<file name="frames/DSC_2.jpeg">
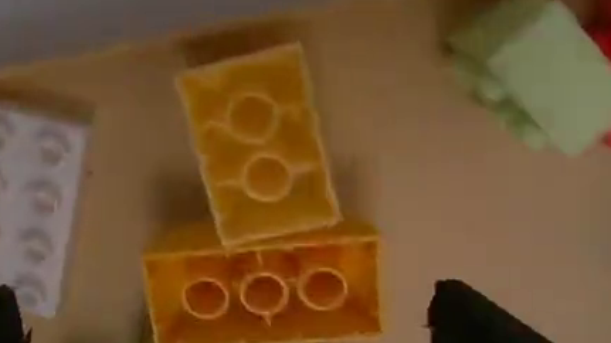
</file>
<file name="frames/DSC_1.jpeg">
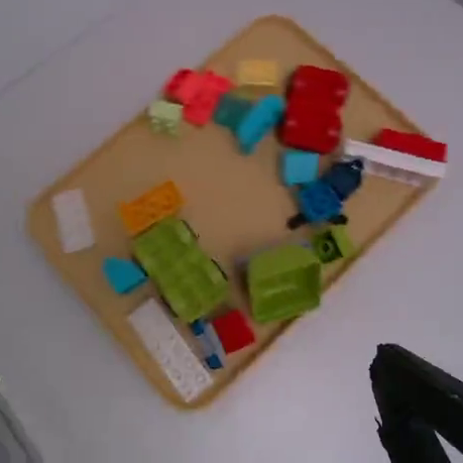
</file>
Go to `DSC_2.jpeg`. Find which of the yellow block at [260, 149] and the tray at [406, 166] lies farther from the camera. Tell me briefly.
Farther: the tray
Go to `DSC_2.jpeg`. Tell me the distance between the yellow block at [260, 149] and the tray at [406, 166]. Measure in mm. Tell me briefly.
Approximately 52 millimetres.
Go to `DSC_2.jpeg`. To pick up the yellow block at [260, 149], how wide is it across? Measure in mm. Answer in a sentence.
I'd say 31 millimetres.
